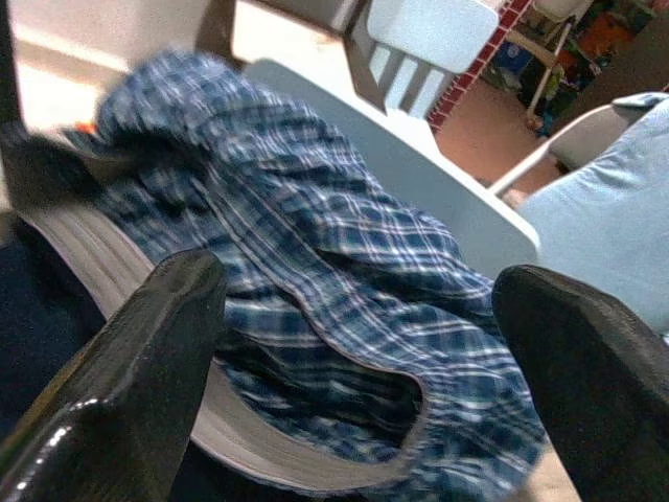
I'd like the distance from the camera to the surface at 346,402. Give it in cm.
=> 19.7 cm
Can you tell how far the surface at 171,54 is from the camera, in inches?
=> 11.8 in
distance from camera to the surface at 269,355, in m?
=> 0.199 m
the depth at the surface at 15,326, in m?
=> 0.209 m
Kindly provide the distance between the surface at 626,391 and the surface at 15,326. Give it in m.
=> 0.250 m
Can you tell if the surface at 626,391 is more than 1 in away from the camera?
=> Yes
